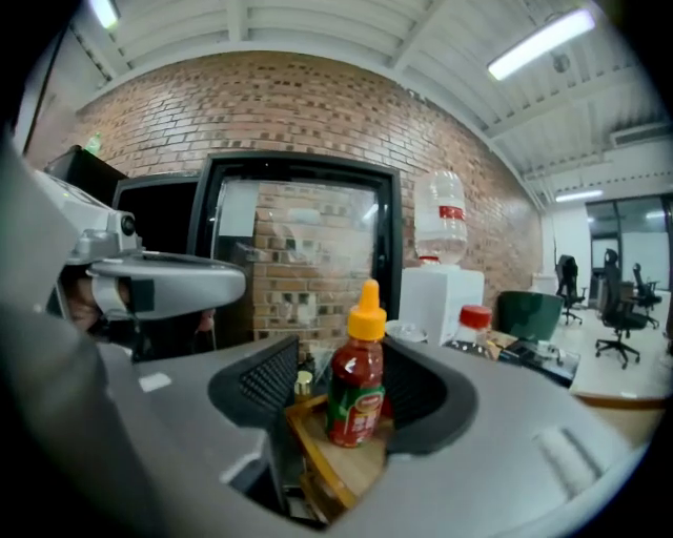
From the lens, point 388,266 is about 11in away.
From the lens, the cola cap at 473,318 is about 4in away.
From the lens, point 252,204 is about 10in away.
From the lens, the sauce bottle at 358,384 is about 4in away.
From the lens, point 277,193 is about 10in away.
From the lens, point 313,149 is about 27in away.
